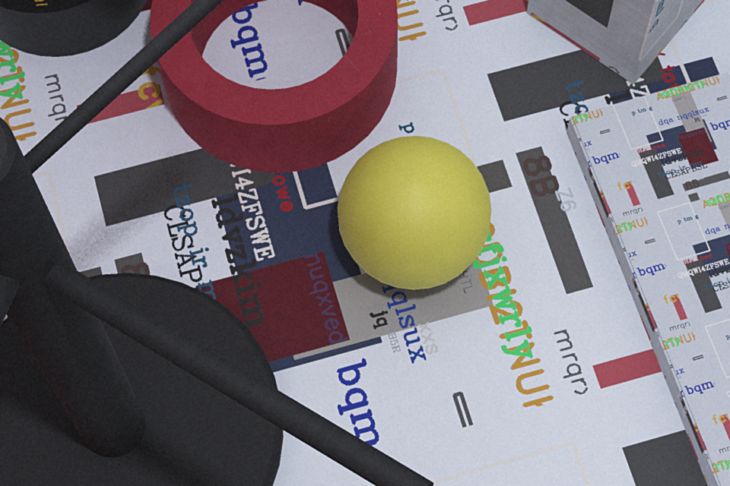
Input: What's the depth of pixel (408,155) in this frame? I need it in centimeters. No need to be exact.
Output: 68
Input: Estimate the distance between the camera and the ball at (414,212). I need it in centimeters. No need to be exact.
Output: 67
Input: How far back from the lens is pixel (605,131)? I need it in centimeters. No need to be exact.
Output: 74
